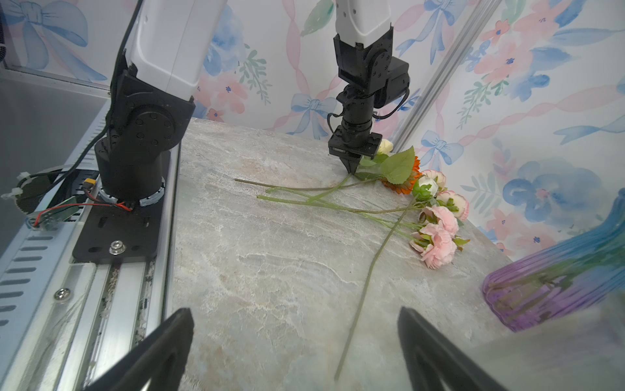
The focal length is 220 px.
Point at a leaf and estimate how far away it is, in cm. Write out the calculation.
Pixel: (395, 167)
Opposite edges: (394, 154), (406, 179)
Span in pixels = sqrt((406 - 394)^2 + (179 - 154)^2) = 28 px
Real span: about 6.8 cm
Depth = focal length * real span / span in pixels = 220 * 6.8 / 28 = 53.4 cm
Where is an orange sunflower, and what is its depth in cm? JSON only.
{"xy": [404, 185], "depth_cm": 54.5}
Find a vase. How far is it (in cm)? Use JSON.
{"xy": [517, 294], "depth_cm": 34.7}
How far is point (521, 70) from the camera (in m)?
0.545
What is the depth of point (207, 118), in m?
0.568
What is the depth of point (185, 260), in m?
0.253
